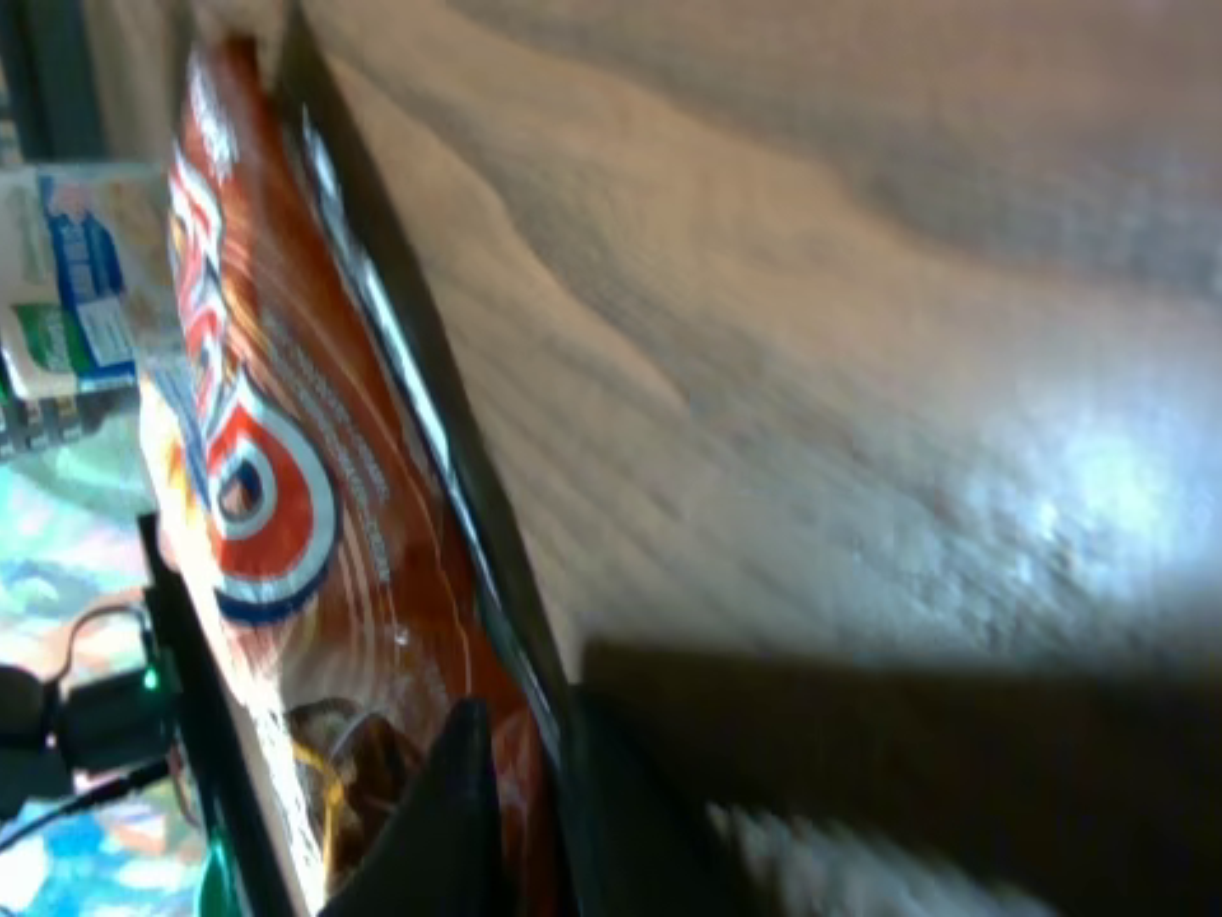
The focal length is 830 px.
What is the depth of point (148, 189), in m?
0.236
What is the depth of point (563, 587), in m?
0.088
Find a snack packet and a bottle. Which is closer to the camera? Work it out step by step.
Snack packet: pixel (309, 526), depth: about 10.4 cm
Bottle: pixel (14, 255), depth: about 21.3 cm
Comparison: 10.4 < 21.3
Closer to the camera: snack packet
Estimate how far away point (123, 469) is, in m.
1.080
